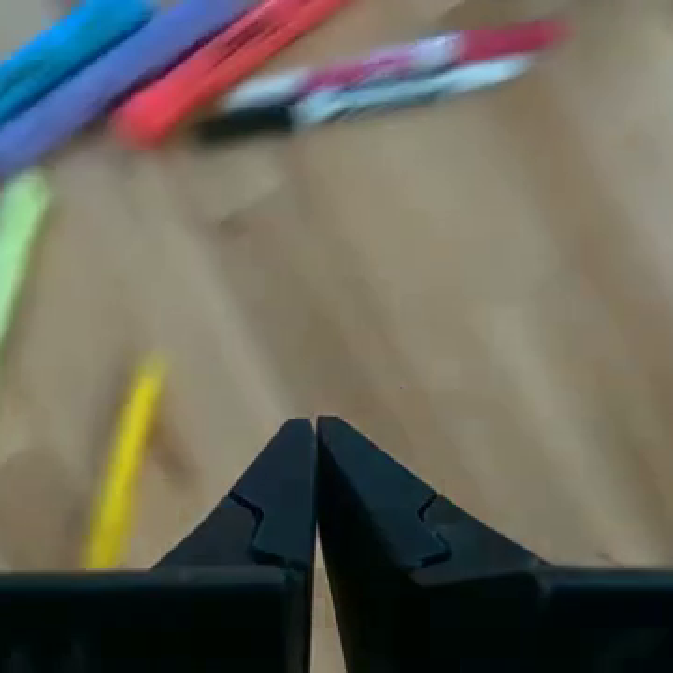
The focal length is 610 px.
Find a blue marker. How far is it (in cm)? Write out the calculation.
Position in the image: (60, 49)
Endpoints: (3, 62), (30, 100)
Span in the image = sqrt((30 - 3)^2 + (100 - 62)^2) = 47 px
Actual span ≈ 1.7 cm
Depth = focal length * actual span / span in the image = 610 * 1.7 / 47 = 22.1 cm
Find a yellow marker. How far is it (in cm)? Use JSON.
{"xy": [23, 199], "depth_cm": 23.0}
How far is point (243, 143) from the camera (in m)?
0.248
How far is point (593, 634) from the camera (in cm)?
3.6
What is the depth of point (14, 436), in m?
0.244
